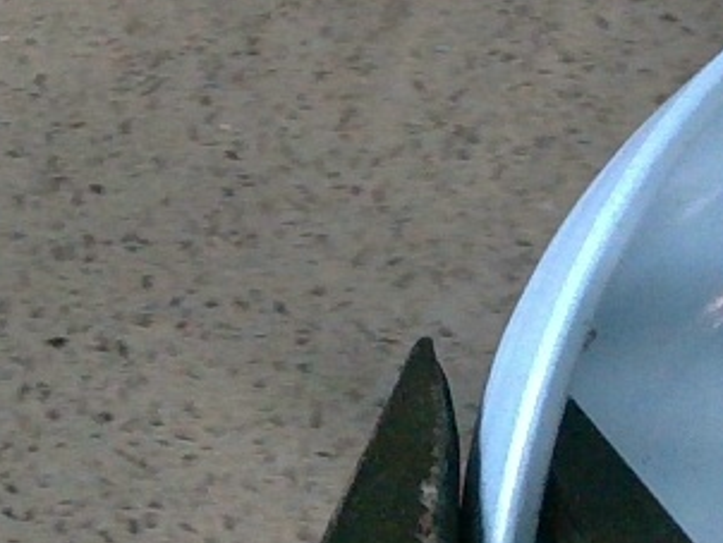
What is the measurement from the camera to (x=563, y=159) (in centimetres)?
18.0

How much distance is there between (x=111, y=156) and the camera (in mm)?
175

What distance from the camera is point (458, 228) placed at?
177 millimetres

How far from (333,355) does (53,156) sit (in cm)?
6.3

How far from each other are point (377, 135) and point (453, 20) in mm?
29

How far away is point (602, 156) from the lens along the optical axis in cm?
18.1

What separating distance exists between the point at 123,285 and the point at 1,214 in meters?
0.026

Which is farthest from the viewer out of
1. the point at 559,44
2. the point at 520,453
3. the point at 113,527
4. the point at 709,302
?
the point at 559,44

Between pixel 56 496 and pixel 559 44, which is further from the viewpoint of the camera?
pixel 559 44

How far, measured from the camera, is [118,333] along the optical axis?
0.169m

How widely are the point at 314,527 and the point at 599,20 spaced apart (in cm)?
11.0

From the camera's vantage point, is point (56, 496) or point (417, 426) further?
point (56, 496)

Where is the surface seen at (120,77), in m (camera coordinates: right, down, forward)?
(-0.045, -0.036, 0.178)

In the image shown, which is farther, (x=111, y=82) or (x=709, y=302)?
(x=111, y=82)

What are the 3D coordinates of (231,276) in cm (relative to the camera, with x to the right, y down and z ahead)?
(-2.3, 0.1, 17.2)

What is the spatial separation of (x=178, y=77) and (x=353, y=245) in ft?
0.151

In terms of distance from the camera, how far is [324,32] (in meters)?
0.182

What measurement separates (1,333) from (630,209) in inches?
4.96

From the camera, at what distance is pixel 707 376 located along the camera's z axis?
0.421 feet

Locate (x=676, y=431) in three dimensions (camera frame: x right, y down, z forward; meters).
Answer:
(0.042, 0.021, 0.128)

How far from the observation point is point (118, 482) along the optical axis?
0.542 feet

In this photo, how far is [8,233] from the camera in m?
0.171

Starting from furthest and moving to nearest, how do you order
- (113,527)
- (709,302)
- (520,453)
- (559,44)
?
(559,44) > (113,527) > (709,302) > (520,453)
